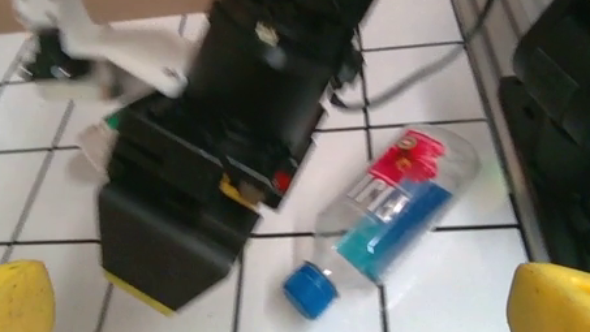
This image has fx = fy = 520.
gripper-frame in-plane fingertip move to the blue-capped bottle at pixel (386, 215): Right 2.8 inches, down 5.6 inches.
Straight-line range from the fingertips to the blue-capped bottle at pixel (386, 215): 9.9 inches.
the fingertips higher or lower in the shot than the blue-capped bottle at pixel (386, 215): Lower.
